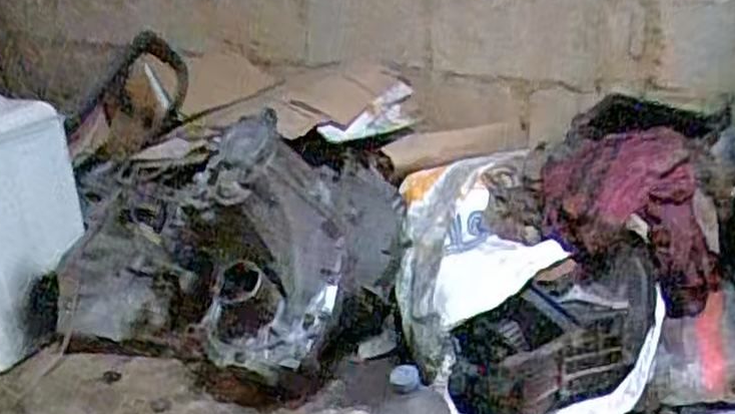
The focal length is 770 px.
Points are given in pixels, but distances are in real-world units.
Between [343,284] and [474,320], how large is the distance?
0.264 meters

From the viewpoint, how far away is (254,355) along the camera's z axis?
4.041 ft

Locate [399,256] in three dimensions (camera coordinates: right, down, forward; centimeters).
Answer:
(5.8, 9.1, 141.4)

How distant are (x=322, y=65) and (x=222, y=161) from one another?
96.3cm

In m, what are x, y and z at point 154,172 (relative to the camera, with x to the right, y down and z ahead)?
(-0.419, -0.067, 1.507)

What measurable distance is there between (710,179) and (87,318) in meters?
1.148

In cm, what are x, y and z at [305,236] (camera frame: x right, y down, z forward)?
(-10.1, 4.8, 125.0)

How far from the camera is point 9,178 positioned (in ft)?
4.503

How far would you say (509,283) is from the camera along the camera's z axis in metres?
1.169

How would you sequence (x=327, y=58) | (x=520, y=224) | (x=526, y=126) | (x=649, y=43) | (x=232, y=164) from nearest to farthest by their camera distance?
(x=232, y=164), (x=520, y=224), (x=649, y=43), (x=526, y=126), (x=327, y=58)

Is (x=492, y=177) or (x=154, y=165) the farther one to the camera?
(x=154, y=165)

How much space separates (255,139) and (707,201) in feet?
2.456

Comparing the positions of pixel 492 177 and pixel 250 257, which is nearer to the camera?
pixel 250 257

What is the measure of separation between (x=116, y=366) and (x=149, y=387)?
96mm

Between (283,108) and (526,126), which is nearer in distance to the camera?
(283,108)

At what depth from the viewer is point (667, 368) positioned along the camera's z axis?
124.7 cm

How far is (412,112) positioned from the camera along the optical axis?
5.498 feet

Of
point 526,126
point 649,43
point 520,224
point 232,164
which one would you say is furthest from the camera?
point 526,126

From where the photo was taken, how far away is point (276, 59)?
6.812 ft

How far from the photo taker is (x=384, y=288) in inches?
54.30

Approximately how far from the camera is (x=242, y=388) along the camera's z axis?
129.6 centimetres

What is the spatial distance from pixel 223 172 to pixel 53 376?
1.897 feet

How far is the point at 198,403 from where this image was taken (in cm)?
130.5
